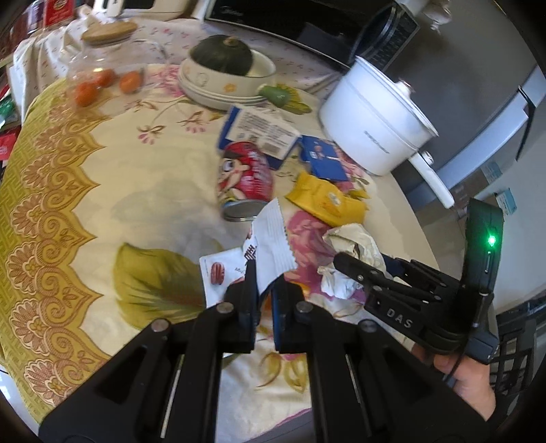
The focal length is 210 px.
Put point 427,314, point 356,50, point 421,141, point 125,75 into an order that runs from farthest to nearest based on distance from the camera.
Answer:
point 356,50
point 421,141
point 125,75
point 427,314

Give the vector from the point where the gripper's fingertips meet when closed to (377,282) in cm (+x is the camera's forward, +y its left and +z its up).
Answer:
(0.7, -8.7, -1.6)

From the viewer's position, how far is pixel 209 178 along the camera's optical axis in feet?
0.77

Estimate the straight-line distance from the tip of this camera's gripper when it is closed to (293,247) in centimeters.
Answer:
11.4

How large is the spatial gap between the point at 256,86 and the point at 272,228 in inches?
9.98

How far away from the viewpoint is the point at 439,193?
38.7 centimetres

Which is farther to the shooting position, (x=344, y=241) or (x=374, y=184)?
(x=374, y=184)

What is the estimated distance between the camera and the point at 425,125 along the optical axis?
240 millimetres

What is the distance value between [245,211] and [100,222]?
0.494 ft

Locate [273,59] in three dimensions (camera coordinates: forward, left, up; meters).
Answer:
(0.370, -0.021, 0.350)

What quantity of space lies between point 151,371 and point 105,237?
0.541 feet

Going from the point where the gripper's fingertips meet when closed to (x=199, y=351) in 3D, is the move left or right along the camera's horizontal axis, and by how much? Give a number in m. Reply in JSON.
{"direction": "left", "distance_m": 0.020}

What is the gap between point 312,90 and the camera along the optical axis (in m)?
0.47

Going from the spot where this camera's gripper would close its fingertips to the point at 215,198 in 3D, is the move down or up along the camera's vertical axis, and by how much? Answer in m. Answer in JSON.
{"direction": "up", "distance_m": 0.054}

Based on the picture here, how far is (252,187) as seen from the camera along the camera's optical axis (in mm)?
193

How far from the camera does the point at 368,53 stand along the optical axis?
0.34m

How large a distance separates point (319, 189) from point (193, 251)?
0.18 metres

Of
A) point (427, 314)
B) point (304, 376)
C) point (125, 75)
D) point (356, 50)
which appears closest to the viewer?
point (427, 314)

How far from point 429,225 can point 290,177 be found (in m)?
1.35

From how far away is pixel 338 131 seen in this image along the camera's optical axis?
35.9cm

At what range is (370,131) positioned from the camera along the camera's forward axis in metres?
0.32

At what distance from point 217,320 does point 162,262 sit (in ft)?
0.42

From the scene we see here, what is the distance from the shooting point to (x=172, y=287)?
0.542 ft

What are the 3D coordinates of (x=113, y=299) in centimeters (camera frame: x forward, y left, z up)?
(13.6, 13.0, -7.2)

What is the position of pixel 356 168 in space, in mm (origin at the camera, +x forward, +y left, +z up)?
(384, -185, 95)

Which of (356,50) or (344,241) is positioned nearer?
(344,241)

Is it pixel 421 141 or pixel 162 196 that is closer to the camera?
pixel 162 196
